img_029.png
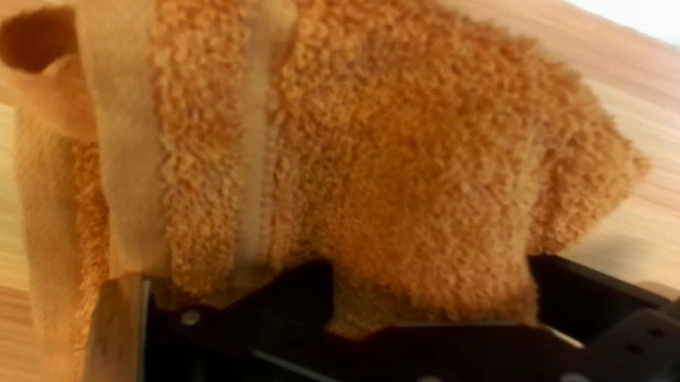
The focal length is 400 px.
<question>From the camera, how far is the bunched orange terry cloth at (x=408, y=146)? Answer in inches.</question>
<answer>4.1</answer>
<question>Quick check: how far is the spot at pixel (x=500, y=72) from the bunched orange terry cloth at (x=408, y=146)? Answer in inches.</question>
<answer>1.1</answer>
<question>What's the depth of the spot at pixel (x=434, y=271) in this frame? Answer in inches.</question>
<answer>4.2</answer>
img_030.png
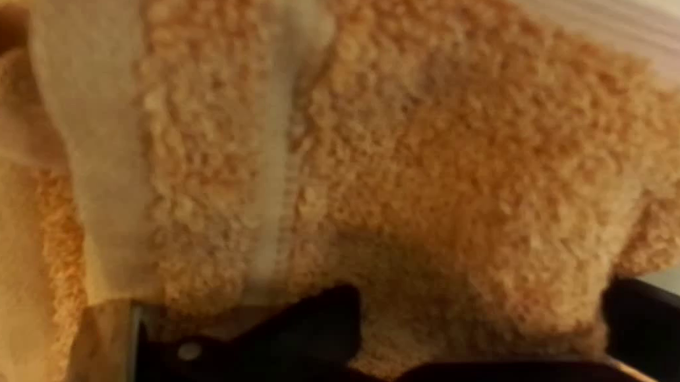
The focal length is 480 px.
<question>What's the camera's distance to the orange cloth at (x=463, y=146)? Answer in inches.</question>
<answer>4.1</answer>
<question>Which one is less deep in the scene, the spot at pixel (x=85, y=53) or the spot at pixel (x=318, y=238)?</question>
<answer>spot at pixel (x=85, y=53)</answer>
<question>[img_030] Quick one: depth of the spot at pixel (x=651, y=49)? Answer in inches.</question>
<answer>4.0</answer>
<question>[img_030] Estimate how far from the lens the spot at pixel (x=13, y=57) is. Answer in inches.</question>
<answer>4.0</answer>
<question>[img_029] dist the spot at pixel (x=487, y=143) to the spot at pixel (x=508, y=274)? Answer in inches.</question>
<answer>1.4</answer>
